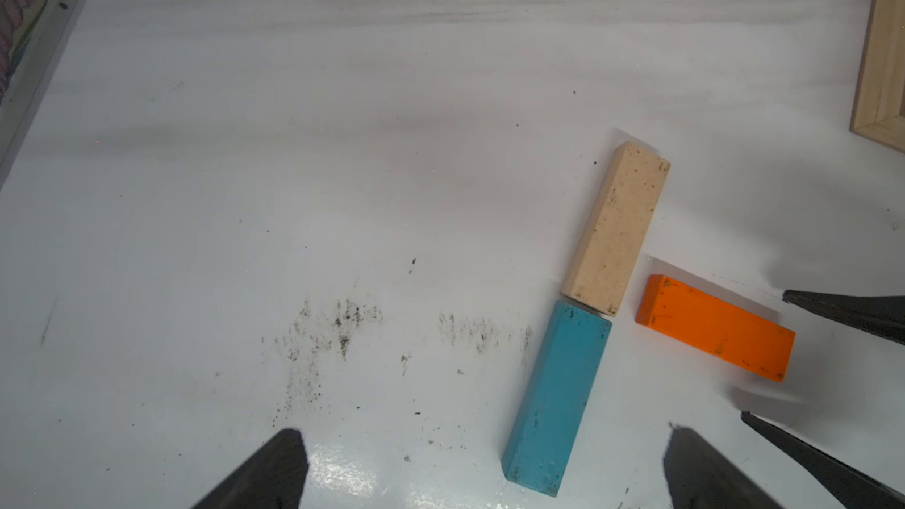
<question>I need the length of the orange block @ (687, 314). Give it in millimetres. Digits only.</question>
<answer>92</answer>
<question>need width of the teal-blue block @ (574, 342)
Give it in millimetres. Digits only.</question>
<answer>31</answer>
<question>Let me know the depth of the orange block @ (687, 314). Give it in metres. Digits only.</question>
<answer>0.21</answer>
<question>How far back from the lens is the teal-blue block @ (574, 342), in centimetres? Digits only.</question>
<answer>20</answer>
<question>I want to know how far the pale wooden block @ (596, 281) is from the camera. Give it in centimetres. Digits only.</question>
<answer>21</answer>
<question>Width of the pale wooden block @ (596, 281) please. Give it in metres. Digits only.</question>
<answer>0.03</answer>
